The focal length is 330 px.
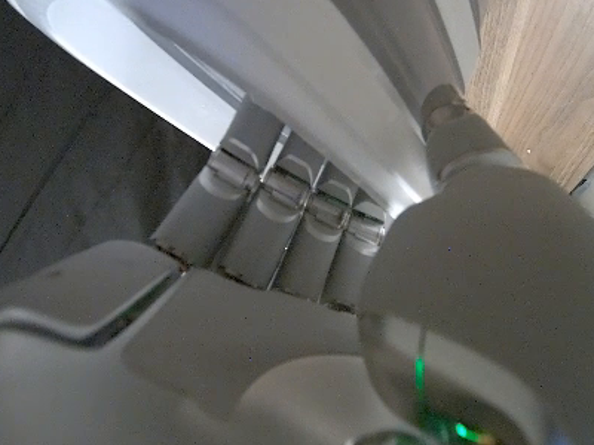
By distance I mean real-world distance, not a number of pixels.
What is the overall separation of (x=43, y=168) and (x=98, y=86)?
15.9cm

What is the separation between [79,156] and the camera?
641 millimetres

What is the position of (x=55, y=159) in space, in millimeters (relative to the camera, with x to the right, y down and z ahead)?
(-414, -102, 616)

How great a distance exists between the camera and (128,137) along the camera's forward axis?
690 millimetres

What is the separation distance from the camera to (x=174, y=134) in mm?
761

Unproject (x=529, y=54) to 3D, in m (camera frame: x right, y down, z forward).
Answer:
(0.209, -0.140, 0.274)

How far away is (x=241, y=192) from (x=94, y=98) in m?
0.642

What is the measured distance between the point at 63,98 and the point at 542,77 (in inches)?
27.11

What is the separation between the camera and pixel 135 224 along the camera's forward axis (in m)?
0.781

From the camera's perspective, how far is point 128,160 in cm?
70.9

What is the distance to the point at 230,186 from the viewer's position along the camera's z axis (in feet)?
0.357

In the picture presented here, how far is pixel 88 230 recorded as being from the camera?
2.320ft

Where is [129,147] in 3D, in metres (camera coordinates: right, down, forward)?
(-0.333, -0.141, 0.702)

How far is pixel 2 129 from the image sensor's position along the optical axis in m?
0.547

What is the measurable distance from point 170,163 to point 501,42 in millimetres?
690

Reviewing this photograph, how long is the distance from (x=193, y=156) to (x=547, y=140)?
0.716 meters

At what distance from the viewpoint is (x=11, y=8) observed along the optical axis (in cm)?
50.1
